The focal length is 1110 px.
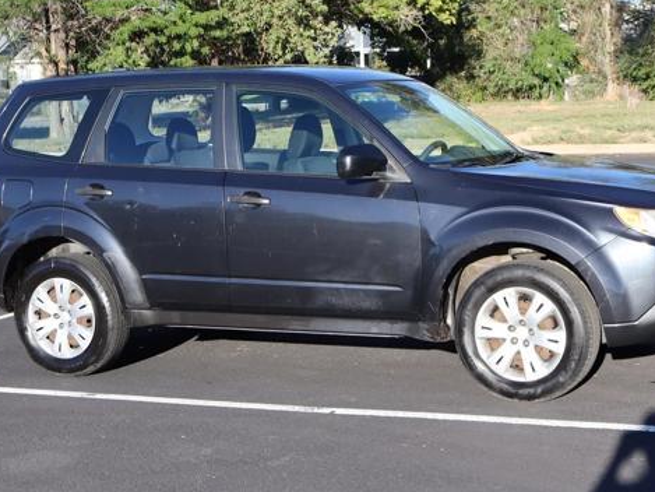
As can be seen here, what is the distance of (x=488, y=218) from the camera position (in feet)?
19.7

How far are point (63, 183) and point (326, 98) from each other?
1.77m

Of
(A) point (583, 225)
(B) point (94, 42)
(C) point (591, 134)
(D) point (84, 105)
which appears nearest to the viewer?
(A) point (583, 225)

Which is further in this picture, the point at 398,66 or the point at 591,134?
the point at 398,66

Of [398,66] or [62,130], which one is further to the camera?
[398,66]

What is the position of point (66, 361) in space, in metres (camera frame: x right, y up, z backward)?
(-1.65, -0.73, -7.11)

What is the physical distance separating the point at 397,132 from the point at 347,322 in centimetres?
114

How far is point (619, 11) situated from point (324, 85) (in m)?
50.0

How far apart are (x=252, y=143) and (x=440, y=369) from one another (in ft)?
5.95

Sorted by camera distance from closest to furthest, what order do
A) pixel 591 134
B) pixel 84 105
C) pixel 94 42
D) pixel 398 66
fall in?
1. pixel 84 105
2. pixel 591 134
3. pixel 94 42
4. pixel 398 66

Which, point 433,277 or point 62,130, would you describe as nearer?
point 433,277

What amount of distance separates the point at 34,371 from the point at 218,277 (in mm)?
1565

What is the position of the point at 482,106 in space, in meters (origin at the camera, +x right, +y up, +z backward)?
(7.14, 6.40, -51.13)

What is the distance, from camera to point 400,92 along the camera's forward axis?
7041 millimetres

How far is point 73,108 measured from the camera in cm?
733

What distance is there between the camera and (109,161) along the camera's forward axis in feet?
23.0

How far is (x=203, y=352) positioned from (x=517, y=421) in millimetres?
2632

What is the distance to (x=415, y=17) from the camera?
46.5m

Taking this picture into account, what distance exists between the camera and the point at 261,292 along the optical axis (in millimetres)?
6578

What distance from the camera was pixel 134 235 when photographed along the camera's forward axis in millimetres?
6826

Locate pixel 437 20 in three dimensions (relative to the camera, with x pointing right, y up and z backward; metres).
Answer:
(5.38, 11.00, -54.20)

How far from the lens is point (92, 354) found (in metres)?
7.03

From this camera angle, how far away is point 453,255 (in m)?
6.10
